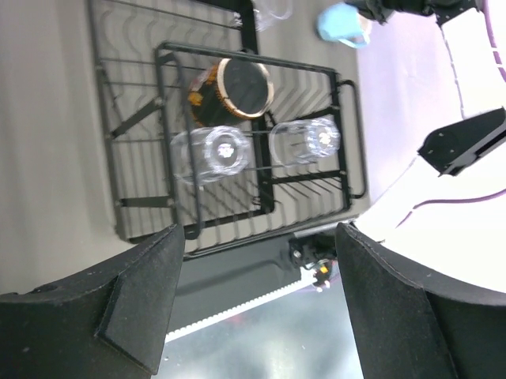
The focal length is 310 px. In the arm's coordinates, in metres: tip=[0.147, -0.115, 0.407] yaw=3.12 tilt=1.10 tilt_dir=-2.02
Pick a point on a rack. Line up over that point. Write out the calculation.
Rack: at (134, 158)
Where the gripper would land: (93, 218)
Error right in the picture: about 0.053 m
Error up in the picture: about 0.096 m
Picture right, in the arm's axes = (cos(yaw), sin(yaw)) = (cos(3.12), sin(3.12)) = (-1.000, 0.022)
Picture up, in the arm's axes = (-sin(yaw), cos(yaw)) = (-0.022, -1.000)
Move = error right * picture right + error up * picture up = 0.053 * (-1.000, 0.022) + 0.096 * (-0.022, -1.000) = (-0.055, -0.095) m
New position = tip + move = (0.147, -0.115) + (-0.055, -0.095) = (0.092, -0.210) m
Distance to move = sqrt((-0.055)^2 + (-0.095)^2) = 0.110 m
Lined up already (within 0.02 m)? 0.110 >= 0.02, so no
